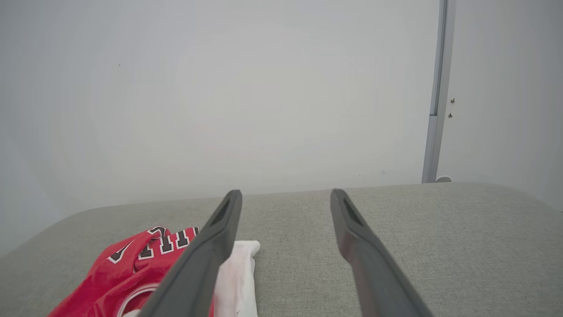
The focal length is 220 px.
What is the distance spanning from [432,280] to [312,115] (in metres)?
0.42

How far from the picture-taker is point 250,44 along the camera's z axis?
524mm

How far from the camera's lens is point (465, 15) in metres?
0.50

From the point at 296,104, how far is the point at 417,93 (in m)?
0.29

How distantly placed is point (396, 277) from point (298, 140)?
54.2cm

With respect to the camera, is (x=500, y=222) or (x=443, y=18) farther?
(x=443, y=18)

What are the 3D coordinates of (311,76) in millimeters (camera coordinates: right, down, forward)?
(75, -200, 537)

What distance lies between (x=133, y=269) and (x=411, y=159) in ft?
2.07

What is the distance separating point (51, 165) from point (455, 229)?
1.10 meters

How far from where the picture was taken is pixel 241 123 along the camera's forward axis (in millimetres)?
595

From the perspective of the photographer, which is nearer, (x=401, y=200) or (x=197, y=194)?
(x=401, y=200)

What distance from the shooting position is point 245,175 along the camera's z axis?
64.9 cm

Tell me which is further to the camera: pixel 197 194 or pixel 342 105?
pixel 197 194

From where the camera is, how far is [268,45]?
1.709 ft

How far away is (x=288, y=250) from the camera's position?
1.002ft

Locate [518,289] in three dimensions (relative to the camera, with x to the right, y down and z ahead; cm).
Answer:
(24.8, 13.6, 21.2)

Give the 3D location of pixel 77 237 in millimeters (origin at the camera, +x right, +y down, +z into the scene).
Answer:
(-427, 166, 446)

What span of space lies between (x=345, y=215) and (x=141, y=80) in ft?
2.20

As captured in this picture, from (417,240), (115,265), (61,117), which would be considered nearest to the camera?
(115,265)

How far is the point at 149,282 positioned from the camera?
199 mm

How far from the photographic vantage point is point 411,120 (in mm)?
552

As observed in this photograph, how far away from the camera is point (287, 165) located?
0.63 metres

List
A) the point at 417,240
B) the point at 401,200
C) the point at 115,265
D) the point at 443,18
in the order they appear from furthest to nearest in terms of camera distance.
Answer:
the point at 443,18 > the point at 401,200 > the point at 417,240 > the point at 115,265
